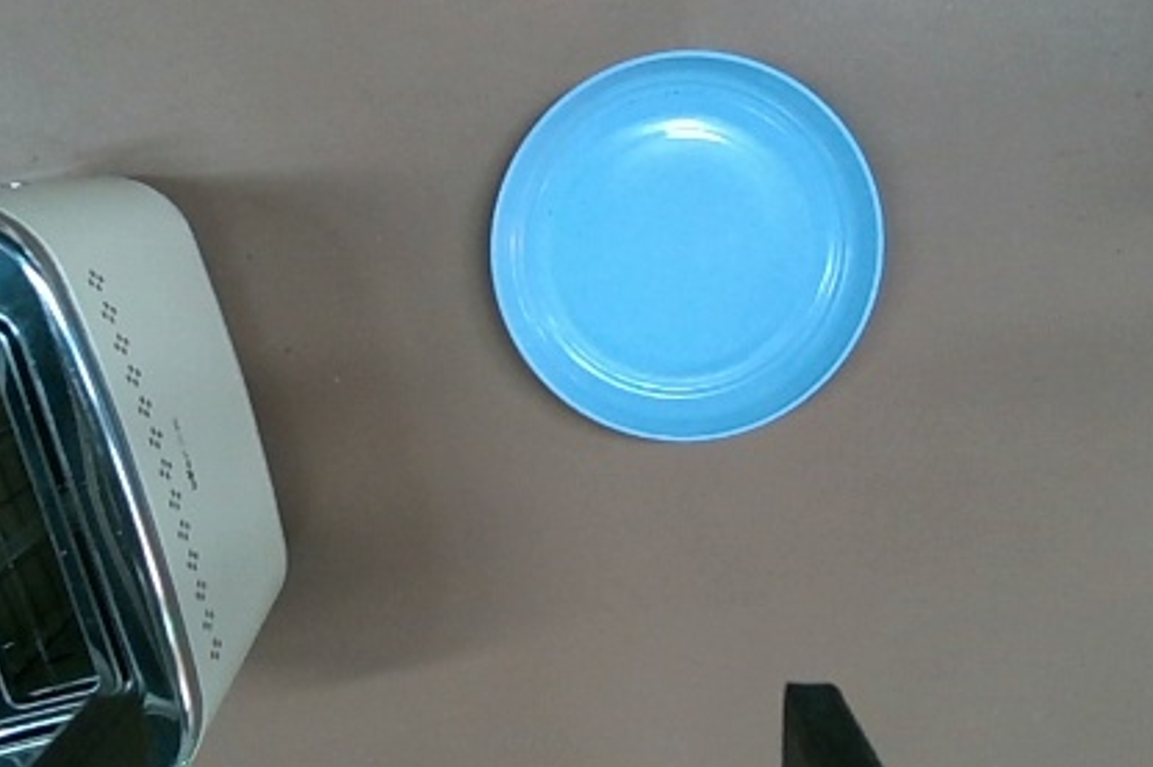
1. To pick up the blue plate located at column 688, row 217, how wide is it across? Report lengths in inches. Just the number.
7.9
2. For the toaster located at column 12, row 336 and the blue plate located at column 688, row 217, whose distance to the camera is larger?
blue plate
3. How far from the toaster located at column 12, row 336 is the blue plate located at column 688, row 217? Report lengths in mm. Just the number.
321
